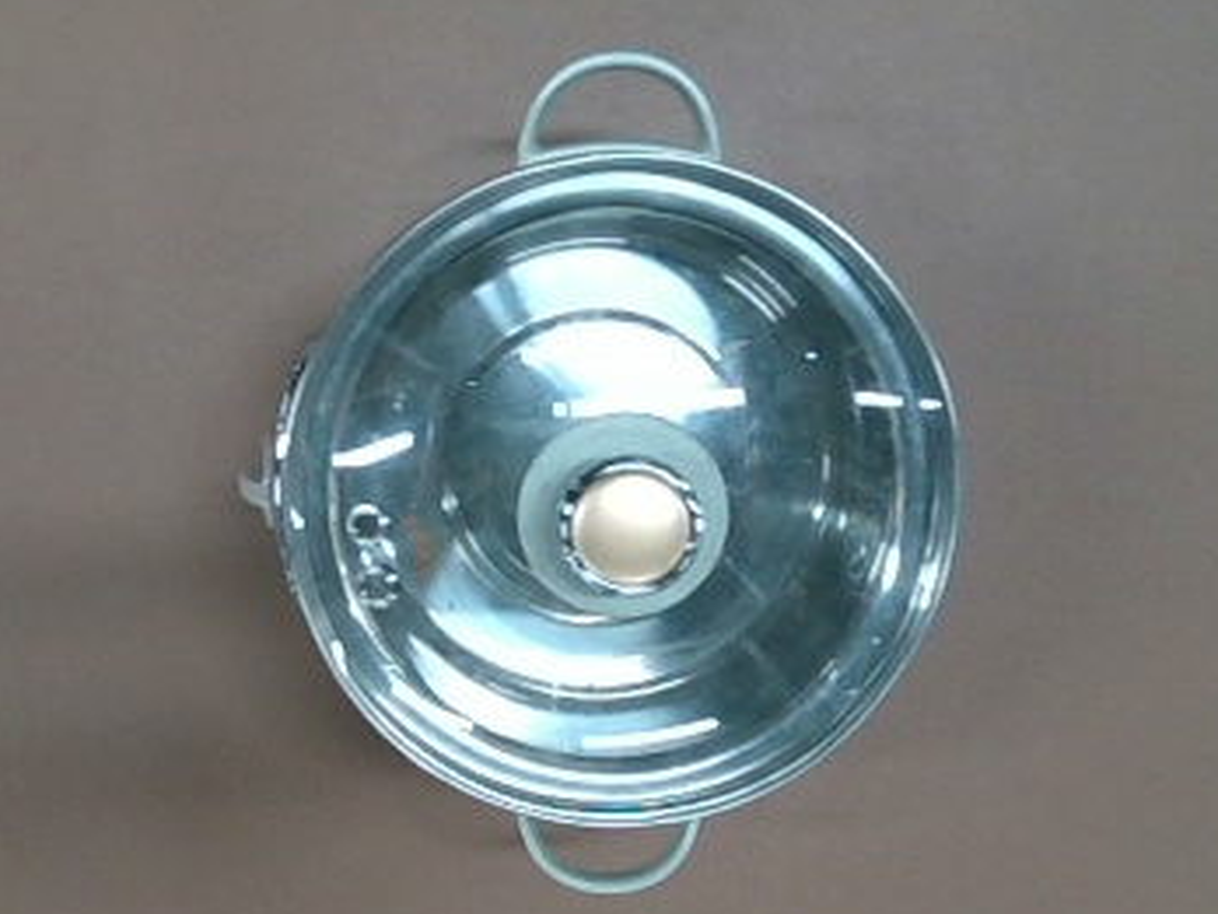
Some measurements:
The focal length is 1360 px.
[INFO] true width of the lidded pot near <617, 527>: 0.25 m
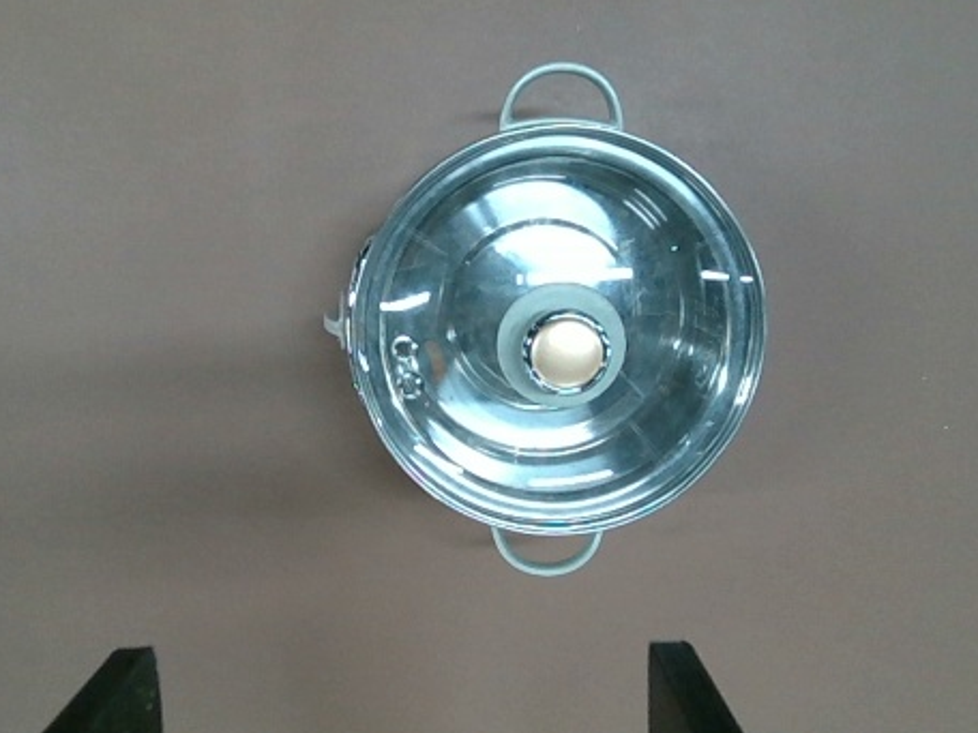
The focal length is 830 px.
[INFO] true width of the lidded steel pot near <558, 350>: 0.25 m
